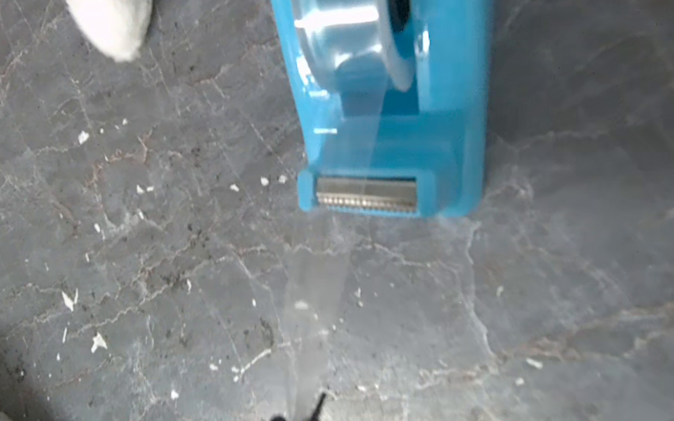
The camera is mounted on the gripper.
How far is the point at x=130, y=243 from me, looking through this camera?
A. 0.40 meters B. 0.80 meters C. 0.20 meters
C
How far off is the point at x=565, y=356 from whoever took this picture?
A. 0.22 meters B. 0.15 meters
B
What's the depth of the point at x=283, y=148 in this frame?
A. 0.11 meters B. 0.17 meters C. 0.07 meters
B
Length of the straight line joining the point at x=591, y=247 and the point at x=364, y=386?
A. 0.09 meters B. 0.32 meters C. 0.63 meters D. 0.17 meters
A
Which one is farther, camera-wise: the point at x=376, y=47 or the point at x=371, y=335?
A. the point at x=376, y=47 B. the point at x=371, y=335
B
Between the point at x=591, y=247 and the point at x=364, y=386, which is further from where the shot was taken?
A. the point at x=364, y=386 B. the point at x=591, y=247
A
Tell me how far it is between the point at x=376, y=47 and the point at x=565, y=356.
A. 0.10 meters B. 0.06 meters
A
Compute the norm of the vector from the point at x=371, y=335 to the point at x=283, y=148.
A. 0.23 meters B. 0.07 meters C. 0.12 meters D. 0.41 meters
B
